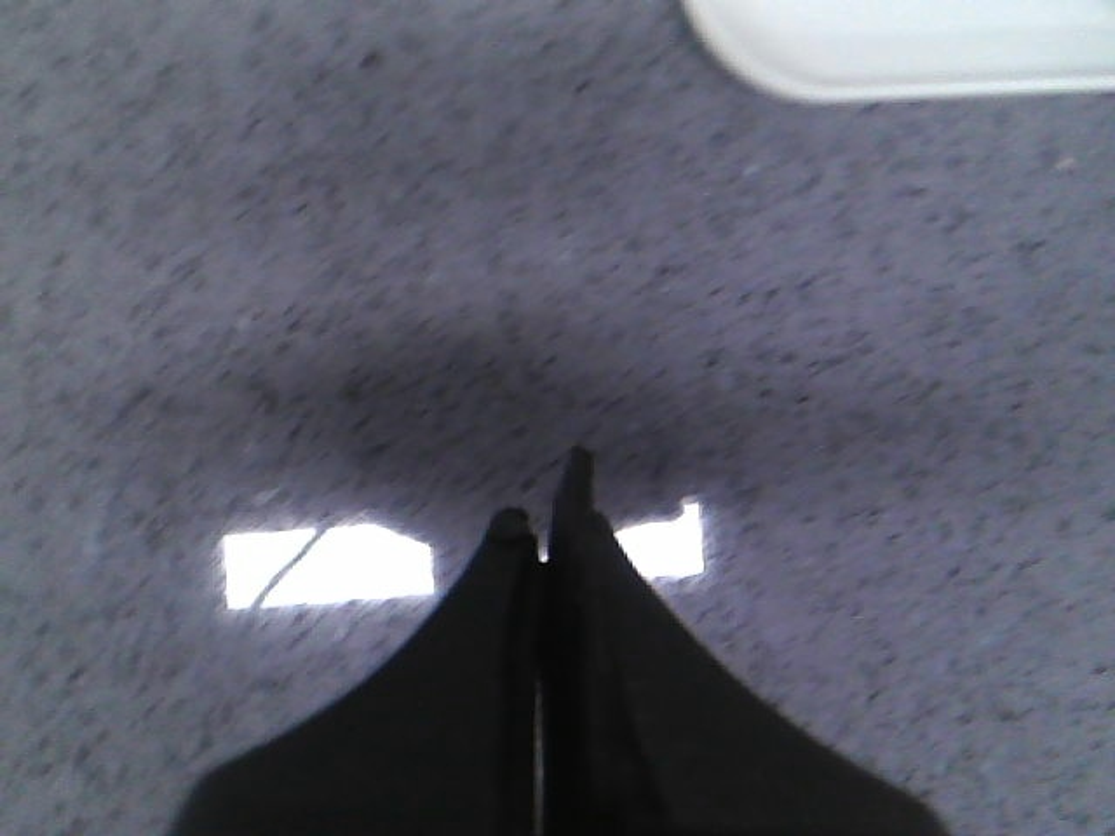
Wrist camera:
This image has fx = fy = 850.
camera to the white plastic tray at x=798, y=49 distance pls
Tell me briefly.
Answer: I'd estimate 8 in.
